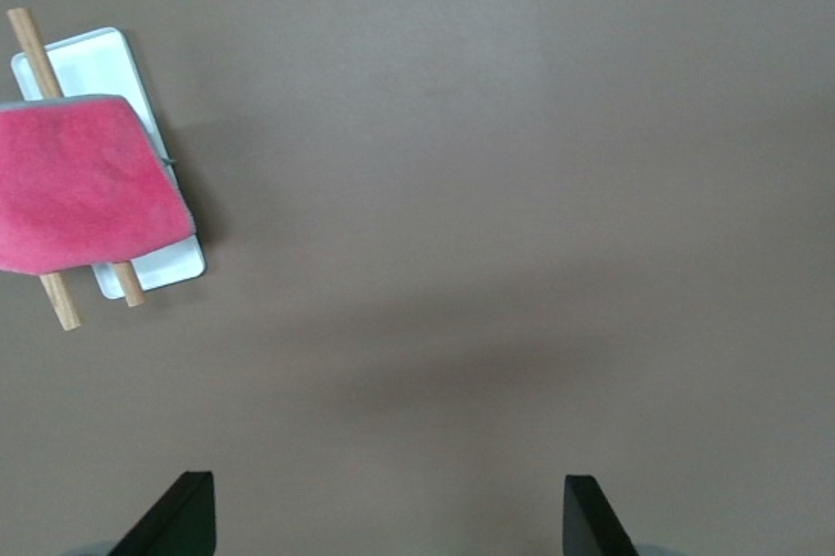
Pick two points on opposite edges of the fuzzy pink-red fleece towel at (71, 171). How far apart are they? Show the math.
True span ≈ 12.6 cm
Opposite edges: (64, 100), (80, 263)
Apparent span = sqrt((80 - 64)^2 + (263 - 100)^2) = 164 px
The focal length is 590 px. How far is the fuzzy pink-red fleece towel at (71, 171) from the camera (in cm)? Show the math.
Distance from the camera = focal length * true span / apparent span = 590 * 12.6 / 164 = 45.3 cm
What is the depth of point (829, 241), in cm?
58.5
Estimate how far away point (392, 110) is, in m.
0.557
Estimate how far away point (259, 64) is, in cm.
54.7
